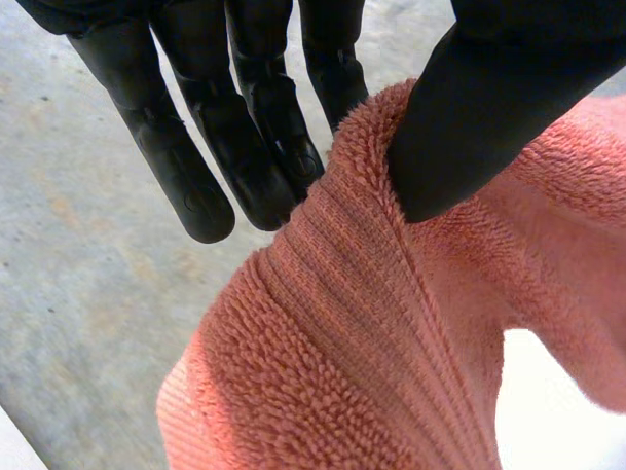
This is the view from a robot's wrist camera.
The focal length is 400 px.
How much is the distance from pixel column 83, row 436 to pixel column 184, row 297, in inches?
9.7

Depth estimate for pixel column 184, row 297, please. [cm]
63.0

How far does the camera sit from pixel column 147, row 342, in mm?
616

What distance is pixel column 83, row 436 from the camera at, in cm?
59.3

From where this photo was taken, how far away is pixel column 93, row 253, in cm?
61.4

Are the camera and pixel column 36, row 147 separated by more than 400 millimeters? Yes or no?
Yes.

